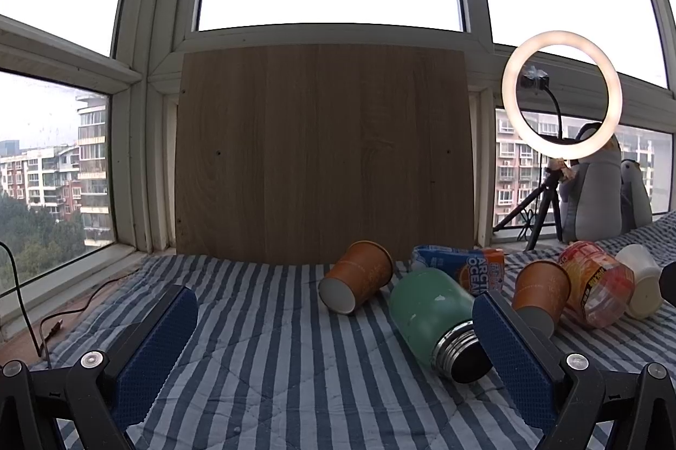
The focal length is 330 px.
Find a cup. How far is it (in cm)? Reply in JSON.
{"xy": [365, 268], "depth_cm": 39.7}
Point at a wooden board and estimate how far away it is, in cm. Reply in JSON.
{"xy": [308, 151], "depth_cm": 58.0}
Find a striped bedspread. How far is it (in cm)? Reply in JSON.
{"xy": [299, 400], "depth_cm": 22.5}
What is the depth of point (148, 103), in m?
0.609
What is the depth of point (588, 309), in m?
0.276
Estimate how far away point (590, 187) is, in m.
0.606
